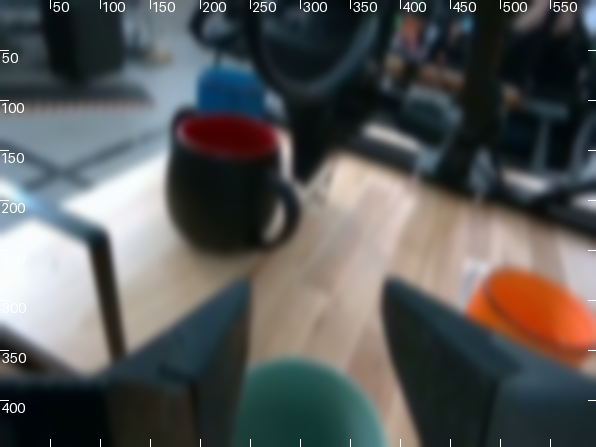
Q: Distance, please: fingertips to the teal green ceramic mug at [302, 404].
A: 15 centimeters
